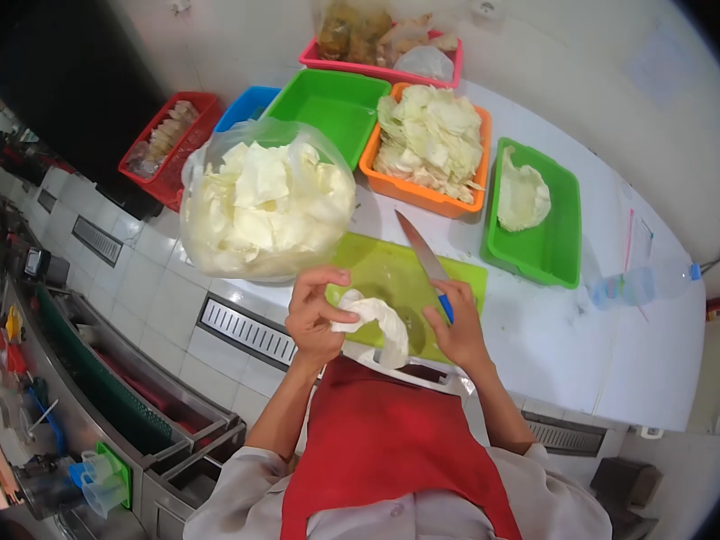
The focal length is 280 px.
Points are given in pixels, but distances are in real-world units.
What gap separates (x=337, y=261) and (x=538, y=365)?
48.6 centimetres

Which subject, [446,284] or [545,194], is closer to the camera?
[446,284]

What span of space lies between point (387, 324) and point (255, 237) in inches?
8.55

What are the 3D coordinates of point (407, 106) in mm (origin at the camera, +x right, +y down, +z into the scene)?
(87, -297, 432)

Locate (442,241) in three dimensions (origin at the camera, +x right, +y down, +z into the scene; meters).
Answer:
(0.175, -0.062, 0.565)

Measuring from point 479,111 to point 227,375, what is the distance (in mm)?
1749

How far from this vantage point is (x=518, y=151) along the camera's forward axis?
20.98 inches

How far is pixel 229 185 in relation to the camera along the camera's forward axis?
362mm

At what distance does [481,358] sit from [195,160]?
478mm

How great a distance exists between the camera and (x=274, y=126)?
0.367 metres

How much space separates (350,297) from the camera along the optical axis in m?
0.314

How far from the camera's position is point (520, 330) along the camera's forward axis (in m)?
0.502

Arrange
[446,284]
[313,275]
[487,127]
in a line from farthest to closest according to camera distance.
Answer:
1. [487,127]
2. [446,284]
3. [313,275]

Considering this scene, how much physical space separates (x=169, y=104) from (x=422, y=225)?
1.860 metres

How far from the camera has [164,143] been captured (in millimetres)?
1269

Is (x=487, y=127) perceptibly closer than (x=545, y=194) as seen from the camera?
No

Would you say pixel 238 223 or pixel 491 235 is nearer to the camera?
pixel 238 223

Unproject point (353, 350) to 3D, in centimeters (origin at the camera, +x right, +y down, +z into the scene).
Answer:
(-1.3, 15.6, 52.4)

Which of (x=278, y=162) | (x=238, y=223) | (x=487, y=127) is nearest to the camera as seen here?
(x=278, y=162)

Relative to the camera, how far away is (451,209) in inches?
22.12

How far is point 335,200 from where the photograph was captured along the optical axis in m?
0.378

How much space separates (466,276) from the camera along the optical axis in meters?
0.533

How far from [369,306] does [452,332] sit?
158 mm
